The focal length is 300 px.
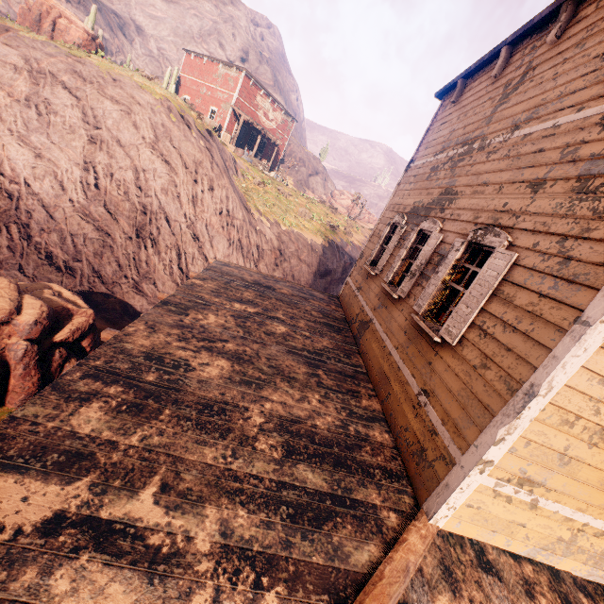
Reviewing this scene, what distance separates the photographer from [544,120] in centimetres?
428

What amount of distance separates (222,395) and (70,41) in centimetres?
2320

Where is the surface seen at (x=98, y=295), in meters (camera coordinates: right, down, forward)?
(-7.74, -0.23, 11.49)

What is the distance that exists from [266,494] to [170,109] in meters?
17.8

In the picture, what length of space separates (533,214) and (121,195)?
1445 centimetres

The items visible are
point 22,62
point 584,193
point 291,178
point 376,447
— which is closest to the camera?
point 584,193

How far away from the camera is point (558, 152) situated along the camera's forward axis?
12.4 ft

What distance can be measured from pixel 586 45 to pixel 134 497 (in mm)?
7543

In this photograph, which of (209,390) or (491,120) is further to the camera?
(491,120)

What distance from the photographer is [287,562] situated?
2.52 metres

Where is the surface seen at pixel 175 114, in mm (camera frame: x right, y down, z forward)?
(-6390, -9431, 15203)

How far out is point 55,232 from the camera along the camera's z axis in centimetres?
1130

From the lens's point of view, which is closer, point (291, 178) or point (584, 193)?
point (584, 193)

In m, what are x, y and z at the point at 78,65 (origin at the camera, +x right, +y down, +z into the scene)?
(-10.32, -10.93, 13.96)

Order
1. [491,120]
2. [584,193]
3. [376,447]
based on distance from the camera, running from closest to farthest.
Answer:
1. [584,193]
2. [376,447]
3. [491,120]

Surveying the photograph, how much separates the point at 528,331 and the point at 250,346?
4155 millimetres

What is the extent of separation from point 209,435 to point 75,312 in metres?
6.91

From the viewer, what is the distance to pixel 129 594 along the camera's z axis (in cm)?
204

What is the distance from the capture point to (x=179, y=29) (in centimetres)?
5338

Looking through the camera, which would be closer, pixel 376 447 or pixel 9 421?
pixel 9 421

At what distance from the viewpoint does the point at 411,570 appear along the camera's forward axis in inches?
109

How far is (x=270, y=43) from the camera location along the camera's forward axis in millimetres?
67562

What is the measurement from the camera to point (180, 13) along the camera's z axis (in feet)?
177
